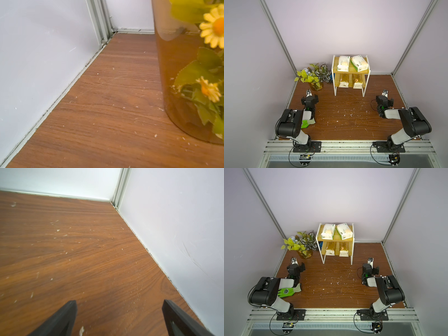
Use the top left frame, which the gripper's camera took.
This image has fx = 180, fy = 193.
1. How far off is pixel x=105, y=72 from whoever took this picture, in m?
Roughly 0.361 m.
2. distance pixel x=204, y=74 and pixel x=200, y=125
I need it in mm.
I get 66 mm.
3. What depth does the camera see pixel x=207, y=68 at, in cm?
The depth is 14.4 cm.
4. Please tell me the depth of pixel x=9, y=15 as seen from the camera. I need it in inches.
Estimated at 12.0 in.
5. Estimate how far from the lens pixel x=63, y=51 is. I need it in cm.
The depth is 38.7 cm.
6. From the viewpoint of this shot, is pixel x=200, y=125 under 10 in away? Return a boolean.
True
